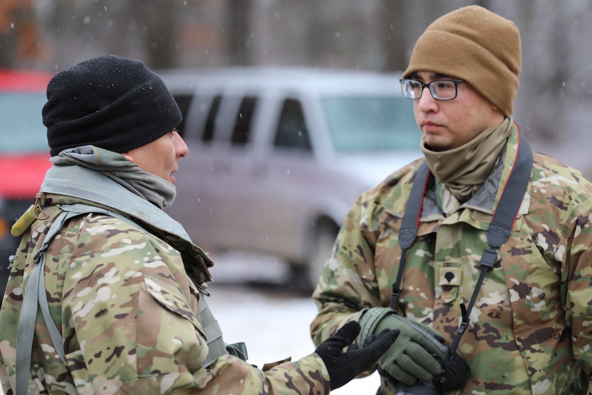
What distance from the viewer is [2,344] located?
3.91 meters

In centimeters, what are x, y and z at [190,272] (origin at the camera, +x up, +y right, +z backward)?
(-22, -31, -432)

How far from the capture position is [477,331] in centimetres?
496

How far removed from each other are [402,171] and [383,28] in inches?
831

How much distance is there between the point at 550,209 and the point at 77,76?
178 cm

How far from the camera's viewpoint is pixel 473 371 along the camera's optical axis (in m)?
4.98

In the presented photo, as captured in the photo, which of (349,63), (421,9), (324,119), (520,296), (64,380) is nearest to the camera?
(64,380)

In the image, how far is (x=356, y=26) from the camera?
62.3 meters

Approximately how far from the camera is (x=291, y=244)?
14.9 m

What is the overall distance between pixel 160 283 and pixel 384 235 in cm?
205

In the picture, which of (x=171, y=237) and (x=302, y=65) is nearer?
(x=171, y=237)

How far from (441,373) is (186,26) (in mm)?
50382

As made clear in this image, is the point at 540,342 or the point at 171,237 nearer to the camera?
the point at 171,237

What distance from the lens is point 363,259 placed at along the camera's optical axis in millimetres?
5562

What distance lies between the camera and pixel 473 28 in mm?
5336

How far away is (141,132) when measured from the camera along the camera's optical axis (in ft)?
13.5

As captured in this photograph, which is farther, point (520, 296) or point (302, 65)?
point (302, 65)

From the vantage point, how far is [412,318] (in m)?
5.27

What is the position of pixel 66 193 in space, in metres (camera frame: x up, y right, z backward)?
(0.01, -0.62, -3.92)

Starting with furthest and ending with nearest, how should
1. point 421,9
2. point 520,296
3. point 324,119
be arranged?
point 421,9 > point 324,119 > point 520,296

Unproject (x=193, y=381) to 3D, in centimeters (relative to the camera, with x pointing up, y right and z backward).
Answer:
(-44, -25, -349)

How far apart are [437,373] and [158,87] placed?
1.39 m

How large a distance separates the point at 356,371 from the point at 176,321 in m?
0.90
